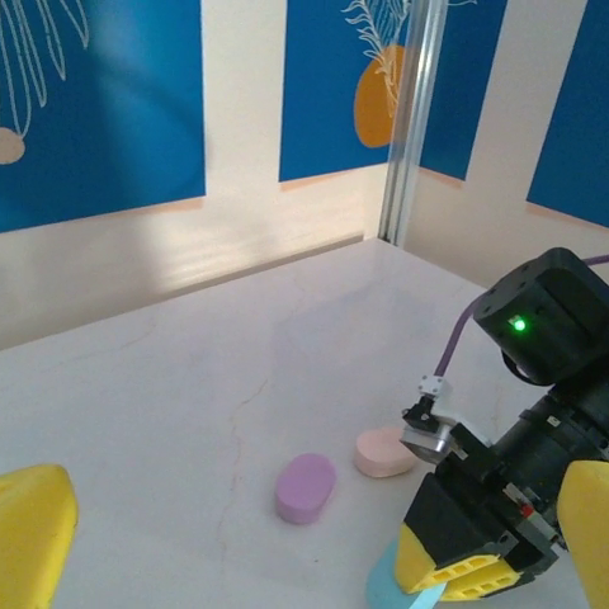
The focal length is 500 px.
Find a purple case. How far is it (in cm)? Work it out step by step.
Position in the image: (306, 490)
Opposite edges: (287, 520), (320, 454)
Span in pixels = sqrt((320 - 287)^2 + (520 - 454)^2) = 74 px
Actual span ≈ 6.0 cm
Depth = focal length * actual span / span in pixels = 500 * 6.0 / 74 = 40.5 cm
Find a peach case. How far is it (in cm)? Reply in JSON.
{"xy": [382, 452], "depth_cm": 44.3}
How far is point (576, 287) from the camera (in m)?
0.28
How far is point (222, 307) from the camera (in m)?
0.67
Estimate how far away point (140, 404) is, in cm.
49.8
